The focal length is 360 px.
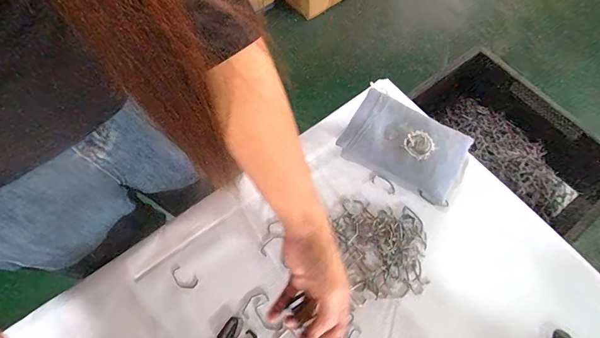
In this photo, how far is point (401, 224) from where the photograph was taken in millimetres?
473

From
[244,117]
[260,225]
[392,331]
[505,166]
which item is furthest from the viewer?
[505,166]

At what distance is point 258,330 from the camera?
42.1 centimetres

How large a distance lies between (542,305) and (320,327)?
11.60 inches

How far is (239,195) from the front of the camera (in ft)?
1.58

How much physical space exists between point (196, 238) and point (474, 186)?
1.264 feet

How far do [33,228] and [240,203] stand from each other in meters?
0.22

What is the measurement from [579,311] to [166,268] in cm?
50.7

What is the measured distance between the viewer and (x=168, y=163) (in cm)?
45.1

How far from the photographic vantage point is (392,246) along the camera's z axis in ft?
1.51

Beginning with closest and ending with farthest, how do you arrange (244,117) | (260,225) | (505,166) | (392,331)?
(244,117) < (392,331) < (260,225) < (505,166)

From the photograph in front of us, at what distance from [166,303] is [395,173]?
33.7cm

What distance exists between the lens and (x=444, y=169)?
48.7cm

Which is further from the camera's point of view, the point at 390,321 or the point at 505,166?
the point at 505,166

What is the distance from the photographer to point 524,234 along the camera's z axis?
18.85 inches

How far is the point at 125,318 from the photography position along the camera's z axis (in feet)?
1.39

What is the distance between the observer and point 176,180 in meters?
0.49

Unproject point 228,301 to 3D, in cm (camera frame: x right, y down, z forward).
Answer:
(-8.5, 15.8, 43.1)

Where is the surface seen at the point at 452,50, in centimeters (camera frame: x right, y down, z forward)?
(57.4, -44.8, 136.3)

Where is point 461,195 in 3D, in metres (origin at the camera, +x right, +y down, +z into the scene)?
(0.221, 0.037, 0.495)

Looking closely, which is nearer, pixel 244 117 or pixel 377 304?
pixel 244 117

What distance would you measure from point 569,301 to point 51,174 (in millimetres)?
592

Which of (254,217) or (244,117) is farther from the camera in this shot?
(254,217)
